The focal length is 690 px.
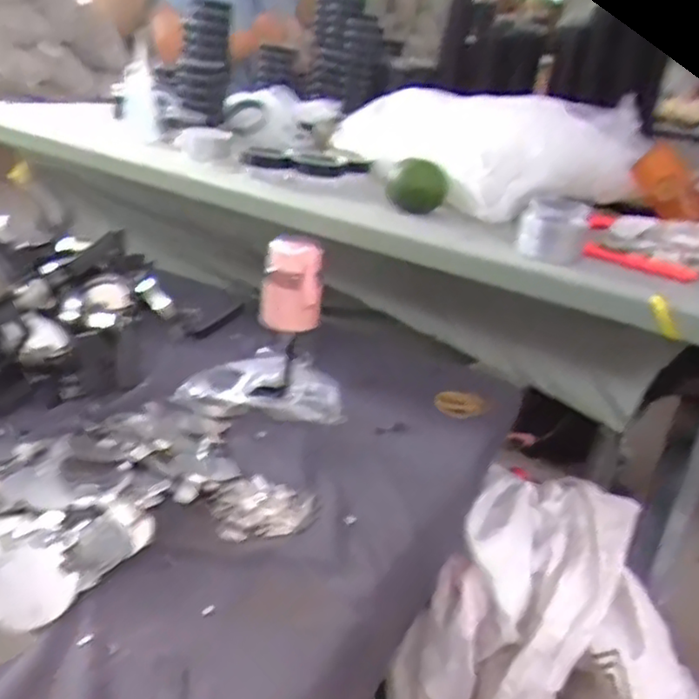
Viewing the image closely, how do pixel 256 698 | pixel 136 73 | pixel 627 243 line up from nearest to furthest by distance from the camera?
pixel 256 698 → pixel 627 243 → pixel 136 73

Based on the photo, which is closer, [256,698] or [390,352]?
[256,698]

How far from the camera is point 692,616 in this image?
1.419m

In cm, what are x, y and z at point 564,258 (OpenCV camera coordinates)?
(22.8, -9.6, 73.1)

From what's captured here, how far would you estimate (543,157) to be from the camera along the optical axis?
0.861 meters

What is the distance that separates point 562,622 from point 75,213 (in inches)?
38.94

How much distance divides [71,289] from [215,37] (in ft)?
2.001

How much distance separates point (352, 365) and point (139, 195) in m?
0.442

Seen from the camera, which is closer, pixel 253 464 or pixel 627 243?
pixel 253 464

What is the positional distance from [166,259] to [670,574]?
118.3 cm

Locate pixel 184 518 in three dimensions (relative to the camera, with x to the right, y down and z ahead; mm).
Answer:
(-131, 135, 551)

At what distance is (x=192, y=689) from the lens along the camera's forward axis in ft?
1.394

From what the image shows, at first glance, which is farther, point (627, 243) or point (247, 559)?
point (627, 243)

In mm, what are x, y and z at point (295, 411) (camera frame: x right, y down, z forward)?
(-55, 63, 697)

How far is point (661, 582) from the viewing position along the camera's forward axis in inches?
56.65

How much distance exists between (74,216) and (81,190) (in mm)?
65

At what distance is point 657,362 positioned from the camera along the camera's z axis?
0.724m

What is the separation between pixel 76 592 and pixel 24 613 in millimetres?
33

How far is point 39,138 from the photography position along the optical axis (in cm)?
108.7

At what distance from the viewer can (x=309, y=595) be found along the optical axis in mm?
499

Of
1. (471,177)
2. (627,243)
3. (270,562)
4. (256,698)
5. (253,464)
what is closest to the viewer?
(256,698)

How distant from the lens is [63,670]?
0.420 metres

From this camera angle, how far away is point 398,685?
2.452 ft
